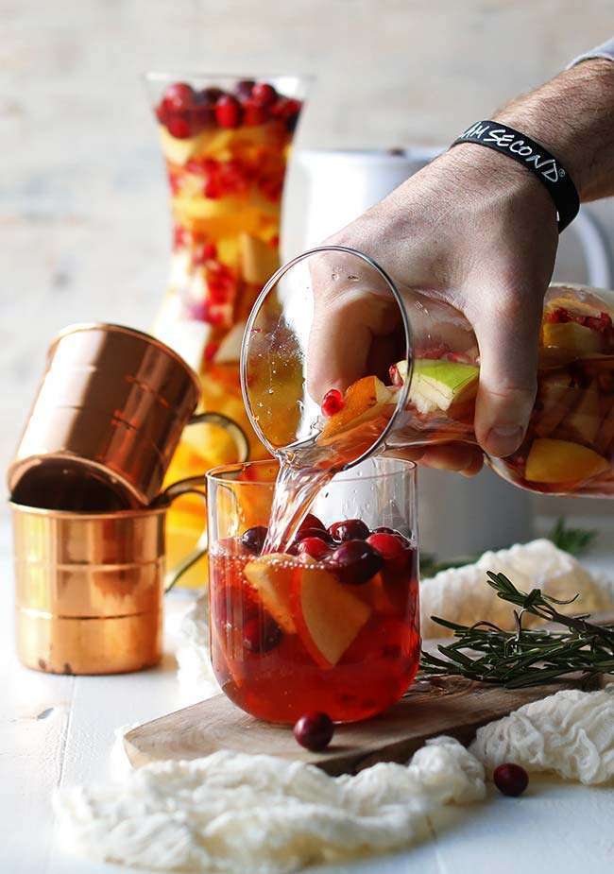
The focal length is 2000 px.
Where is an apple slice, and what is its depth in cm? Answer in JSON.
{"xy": [326, 614], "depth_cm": 74.9}
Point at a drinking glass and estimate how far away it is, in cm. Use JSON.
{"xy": [315, 592], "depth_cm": 74.6}
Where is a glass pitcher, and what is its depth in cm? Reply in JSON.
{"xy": [219, 247], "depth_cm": 104.7}
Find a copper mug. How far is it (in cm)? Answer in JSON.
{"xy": [106, 420], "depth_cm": 89.3}
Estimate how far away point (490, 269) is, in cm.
78.3
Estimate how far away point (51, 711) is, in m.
0.841
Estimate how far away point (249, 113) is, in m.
1.025
